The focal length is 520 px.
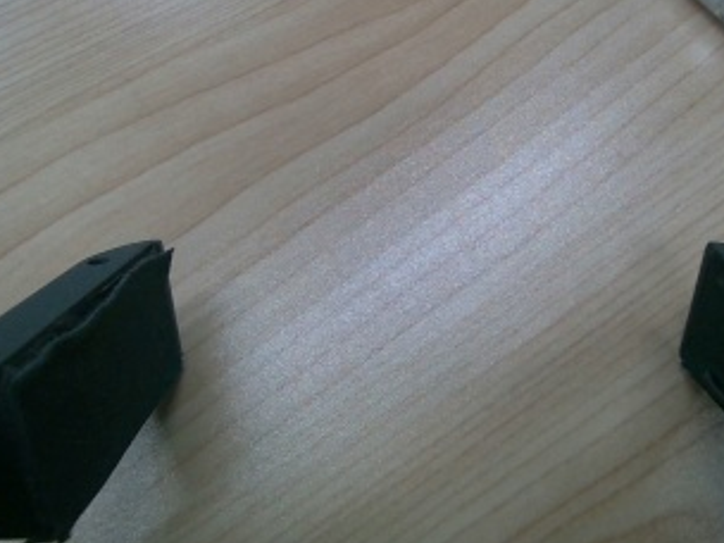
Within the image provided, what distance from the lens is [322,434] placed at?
0.09 meters

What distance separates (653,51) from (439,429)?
4.15 inches

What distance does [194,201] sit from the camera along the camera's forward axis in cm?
11.2

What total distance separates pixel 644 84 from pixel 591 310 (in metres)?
0.06

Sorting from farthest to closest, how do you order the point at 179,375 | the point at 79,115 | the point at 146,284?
the point at 79,115, the point at 179,375, the point at 146,284

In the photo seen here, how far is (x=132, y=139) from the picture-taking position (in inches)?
4.68

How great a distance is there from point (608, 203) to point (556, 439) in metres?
0.05

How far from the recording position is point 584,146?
0.11 metres

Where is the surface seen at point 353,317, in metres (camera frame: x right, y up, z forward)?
(-0.001, -0.009, 0.101)

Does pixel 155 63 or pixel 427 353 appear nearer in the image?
pixel 427 353

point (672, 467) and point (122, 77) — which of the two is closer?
point (672, 467)

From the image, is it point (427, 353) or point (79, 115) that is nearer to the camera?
point (427, 353)

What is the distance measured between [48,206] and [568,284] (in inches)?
4.30

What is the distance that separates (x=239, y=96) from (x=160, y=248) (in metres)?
0.05

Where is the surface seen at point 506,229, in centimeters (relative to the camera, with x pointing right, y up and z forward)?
(3.0, 0.9, 10.6)

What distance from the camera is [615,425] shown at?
0.09m

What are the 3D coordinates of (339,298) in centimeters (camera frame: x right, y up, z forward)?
(-0.4, -0.5, 10.3)

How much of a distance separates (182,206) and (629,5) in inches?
4.77

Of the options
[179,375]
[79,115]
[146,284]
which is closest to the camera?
[146,284]

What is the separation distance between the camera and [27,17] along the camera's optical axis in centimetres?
13.4

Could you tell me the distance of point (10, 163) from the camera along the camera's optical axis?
0.387 ft

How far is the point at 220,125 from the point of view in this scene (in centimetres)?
11.9

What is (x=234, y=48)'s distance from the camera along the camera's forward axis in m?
0.13
